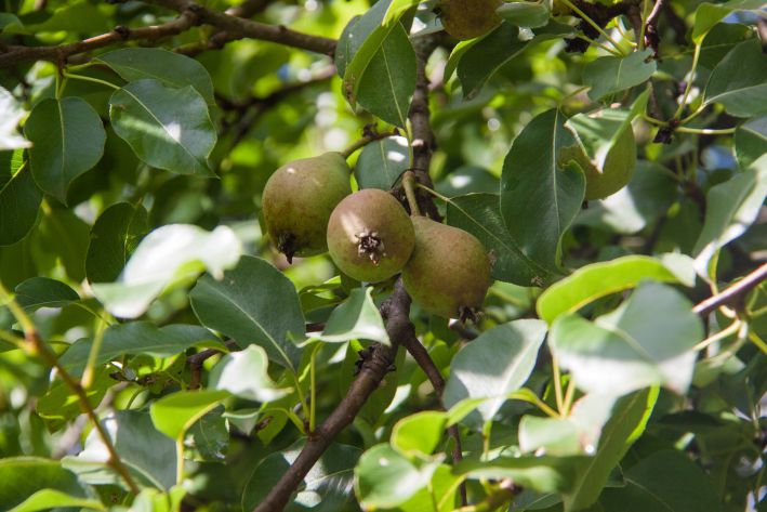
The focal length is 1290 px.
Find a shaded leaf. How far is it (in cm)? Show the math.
Location: (253, 309)
Endpoints: (202, 276), (301, 338)
Apparent span = √((301 - 202)² + (338 - 276)²) = 117 px
Real span ≈ 4.6 cm
Distance from the camera = focal length × real span / apparent span = 1290 × 4.6 / 117 = 50.7 cm
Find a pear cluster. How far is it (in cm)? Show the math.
Location: (373, 237)
Endpoints: (267, 183), (486, 291)
Apparent span = √((486 - 267)² + (291 - 183)²) = 244 px
Real span ≈ 9.7 cm
Distance from the camera = focal length × real span / apparent span = 1290 × 9.7 / 244 = 51.3 cm
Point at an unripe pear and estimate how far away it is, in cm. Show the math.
Location: (304, 202)
Endpoints: (280, 251), (330, 152)
Apparent span = √((330 - 280)² + (251 - 152)²) = 111 px
Real span ≈ 4.6 cm
Distance from the camera = focal length × real span / apparent span = 1290 × 4.6 / 111 = 53.5 cm
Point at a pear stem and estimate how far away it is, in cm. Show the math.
Location: (367, 141)
Endpoints: (339, 152), (396, 129)
Apparent span = √((396 - 339)² + (152 - 129)²) = 61 px
Real span ≈ 2.9 cm
Distance from the camera = focal length × real span / apparent span = 1290 × 2.9 / 61 = 61.3 cm
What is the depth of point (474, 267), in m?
0.51
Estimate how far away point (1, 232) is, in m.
0.59
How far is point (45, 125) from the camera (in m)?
0.57
